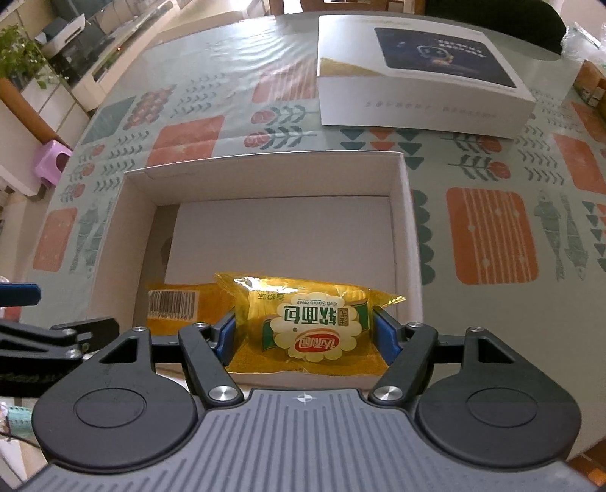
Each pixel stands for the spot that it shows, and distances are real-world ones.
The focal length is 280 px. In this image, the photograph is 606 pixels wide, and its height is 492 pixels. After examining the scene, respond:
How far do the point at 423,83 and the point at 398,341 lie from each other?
9.85 inches

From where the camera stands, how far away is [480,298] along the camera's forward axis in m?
0.21

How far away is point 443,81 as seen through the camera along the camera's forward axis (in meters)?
0.22

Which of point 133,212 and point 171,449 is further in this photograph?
point 133,212

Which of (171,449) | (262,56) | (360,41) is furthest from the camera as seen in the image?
(262,56)

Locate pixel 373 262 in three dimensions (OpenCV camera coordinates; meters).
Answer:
(0.055, 0.017, 0.228)

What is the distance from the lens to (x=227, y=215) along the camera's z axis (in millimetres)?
261

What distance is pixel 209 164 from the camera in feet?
0.72

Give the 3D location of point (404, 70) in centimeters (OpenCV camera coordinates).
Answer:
(9.8, -17.3, 23.3)

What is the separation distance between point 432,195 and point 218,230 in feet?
0.69

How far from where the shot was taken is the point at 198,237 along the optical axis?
10.06 inches

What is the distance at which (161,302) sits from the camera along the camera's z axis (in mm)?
193

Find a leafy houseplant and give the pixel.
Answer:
[17, 53]

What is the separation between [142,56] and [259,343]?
72.6cm

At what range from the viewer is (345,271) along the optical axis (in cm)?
22.8

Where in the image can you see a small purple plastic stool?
(54, 156)

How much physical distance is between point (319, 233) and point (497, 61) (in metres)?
0.32

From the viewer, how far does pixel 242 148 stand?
30.5 centimetres

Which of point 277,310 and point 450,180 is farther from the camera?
point 450,180
